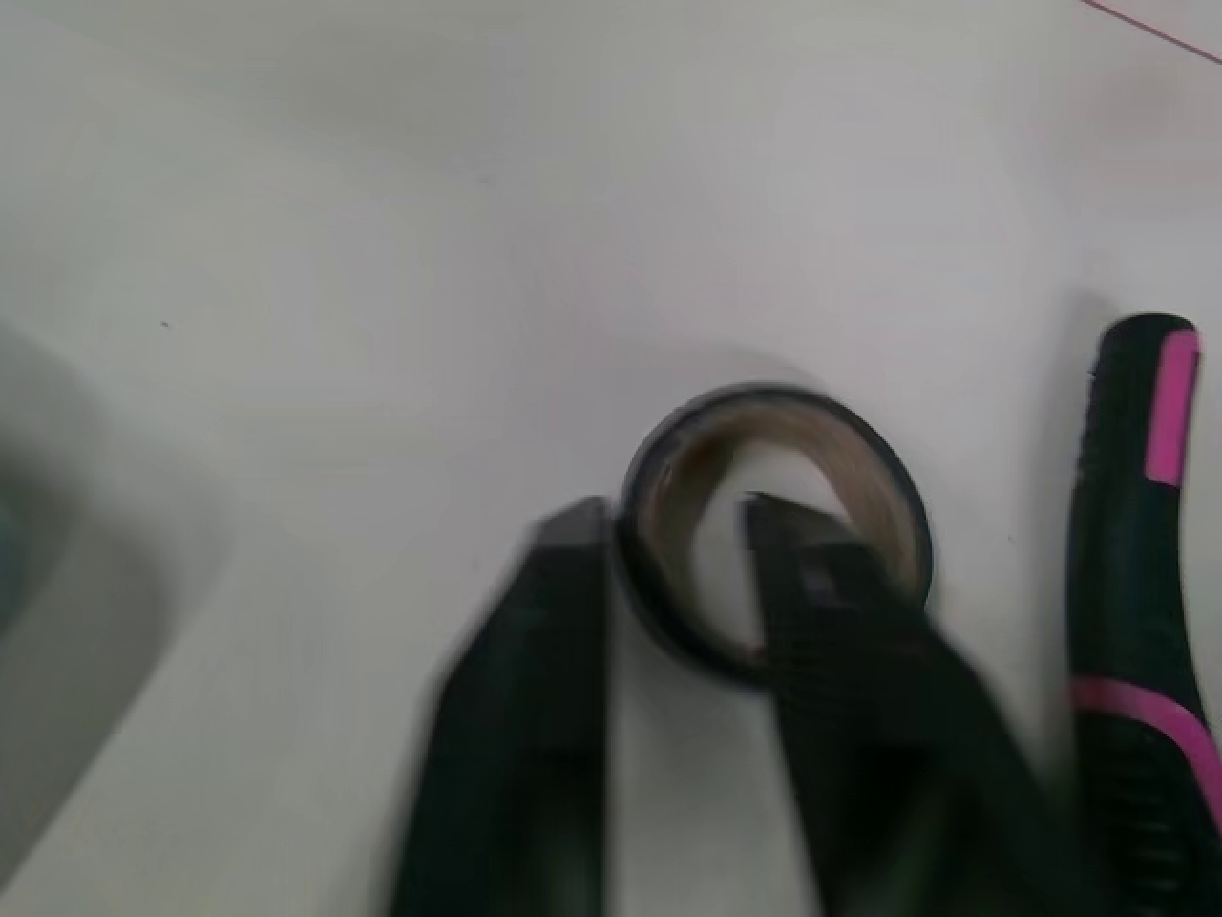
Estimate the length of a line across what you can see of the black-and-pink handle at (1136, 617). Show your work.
True size ≈ 1.5 cm
Edge pixels: (1068, 621), (1184, 615)
Size in the image = √((1184 − 1068)² + (621 − 615)²) = 116 px
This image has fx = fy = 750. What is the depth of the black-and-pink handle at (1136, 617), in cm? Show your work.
Distance = focal length × true size ÷ size in the image = 750 × 1.5 ÷ 116 = 9.7 cm
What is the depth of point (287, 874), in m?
0.087
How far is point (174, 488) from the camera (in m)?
0.099
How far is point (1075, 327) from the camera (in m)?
0.119
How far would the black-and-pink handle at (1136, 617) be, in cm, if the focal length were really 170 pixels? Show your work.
Distance = focal length × true size ÷ size in the image = 170 × 1.5 ÷ 116 = 2.2 cm
